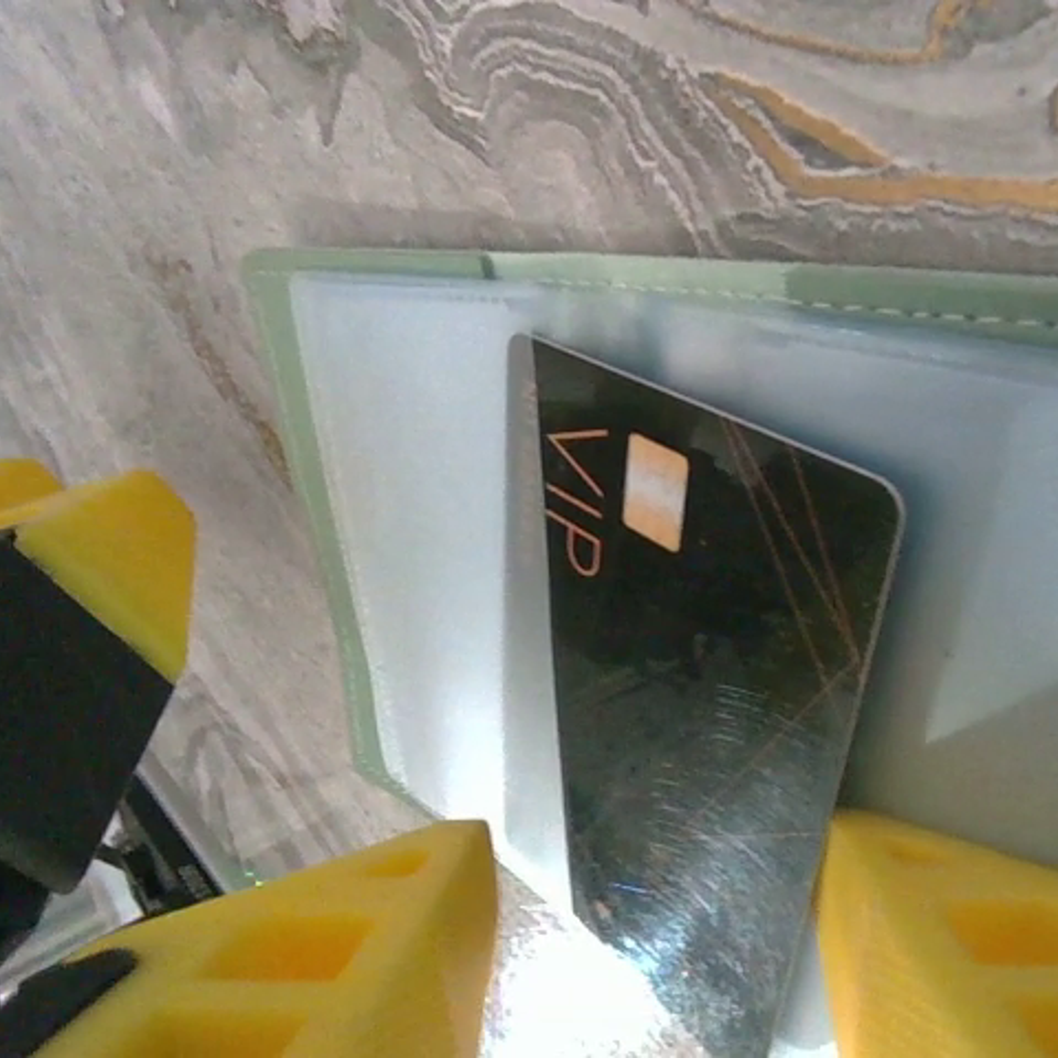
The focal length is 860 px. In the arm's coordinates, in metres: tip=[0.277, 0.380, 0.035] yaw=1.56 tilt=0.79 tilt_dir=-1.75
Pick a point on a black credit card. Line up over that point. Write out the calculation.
Black credit card: at (699, 706)
Going straight down, the gripper lands at: (724, 808)
Offset right in the picture: about -0.004 m
Offset up in the picture: about 0.013 m
Picture right, in the arm's axes = (cos(yaw), sin(yaw)) = (cos(1.56), sin(1.56)) = (0.011, 1.000)
Picture up, in the arm's axes = (-sin(yaw), cos(yaw)) = (-1.000, 0.011)
Move = offset right * picture right + offset up * picture up = -0.004 * (0.011, 1.000) + 0.013 * (-1.000, 0.011) = (-0.013, -0.004) m
New position = tip + move = (0.277, 0.380) + (-0.013, -0.004) = (0.264, 0.376) m
Length of the move = sqrt((-0.013)^2 + (-0.004)^2) = 0.014 m
Lined up already (within 0.02 m)? 0.014 < 0.02, so yes
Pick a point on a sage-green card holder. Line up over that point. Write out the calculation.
Sage-green card holder: at (821, 292)
Going straight down, the gripper lands at: (724, 808)
Offset right in the picture: about 0.006 m
Offset up in the picture: about 0.059 m
Picture right, in the arm's axes = (cos(yaw), sin(yaw)) = (cos(1.56), sin(1.56)) = (0.011, 1.000)
Picture up, in the arm's axes = (-sin(yaw), cos(yaw)) = (-1.000, 0.011)
Move = offset right * picture right + offset up * picture up = 0.006 * (0.011, 1.000) + 0.059 * (-1.000, 0.011) = (-0.059, 0.007) m
New position = tip + move = (0.277, 0.380) + (-0.059, 0.007) = (0.218, 0.387) m
Length of the move = sqrt((-0.059)^2 + 0.007^2) = 0.059 m
Lined up already (within 0.02 m)? 0.059 >= 0.02, so no
